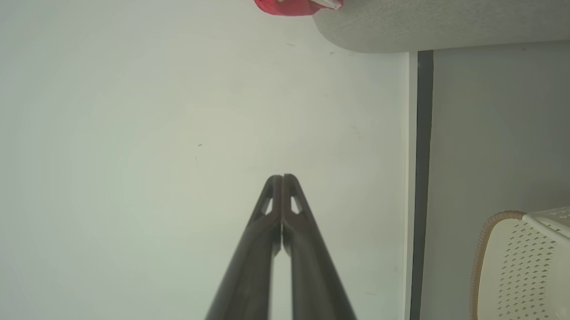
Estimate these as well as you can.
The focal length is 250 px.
Q1. Pixel column 291, row 49 to pixel column 506, row 111, how far? Use inches. Reply in plain English.
A1. The 3D distance between pixel column 291, row 49 and pixel column 506, row 111 comes to 16.5 inches.

Q2. Is pixel column 24, row 292 in excess of 12 inches from the lens? True or false?
A2. true

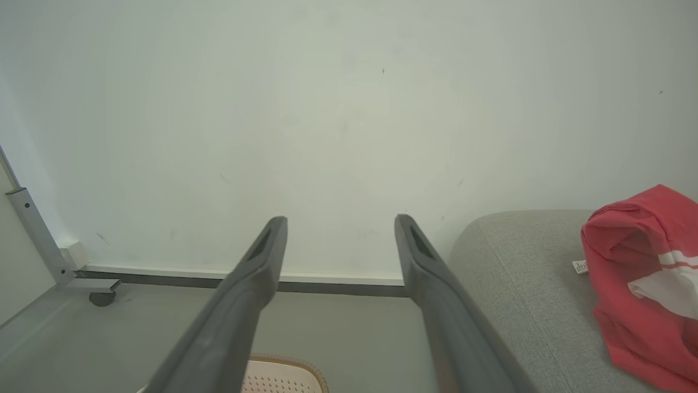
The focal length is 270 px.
Q3. Pixel column 361, row 299 to pixel column 361, row 154, how far? Use inches. Reply in plain English.
A3. The 3D distance between pixel column 361, row 299 and pixel column 361, row 154 comes to 16.1 inches.

Q4. Is pixel column 653, row 341 in excess of 5 inches from the lens? True or false?
A4. true

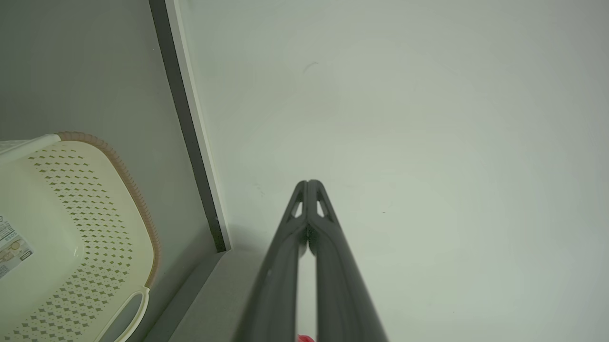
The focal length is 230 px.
Q5. Pixel column 424, row 84 to pixel column 390, row 93, how far? Use inches. Reply in plain English.
A5. The 3D distance between pixel column 424, row 84 and pixel column 390, row 93 comes to 1.9 inches.

Q6. Is pixel column 424, row 84 in excess of 8 inches from the lens? True or false?
A6. true

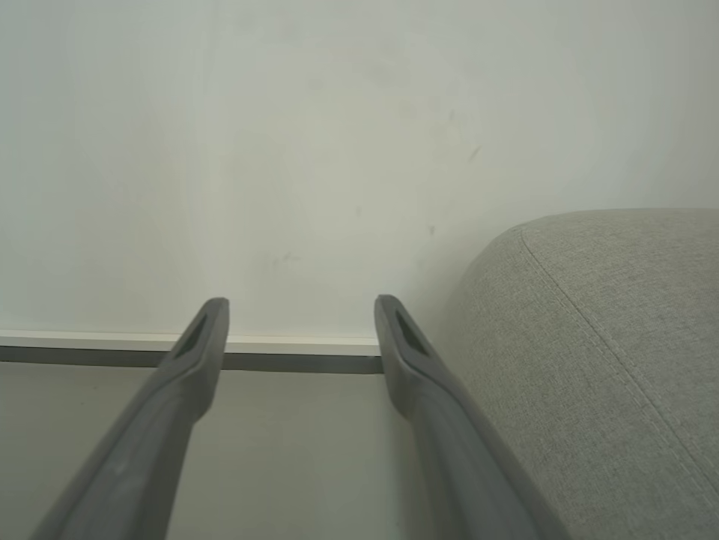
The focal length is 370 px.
Q7. Pixel column 648, row 427 to pixel column 261, row 47, how far? Use inches. Reply in plain English.
A7. The 3D distance between pixel column 648, row 427 and pixel column 261, row 47 comes to 15.4 inches.

Q8. Is pixel column 648, row 427 in excess of 3 inches from the lens? True or false?
A8. true

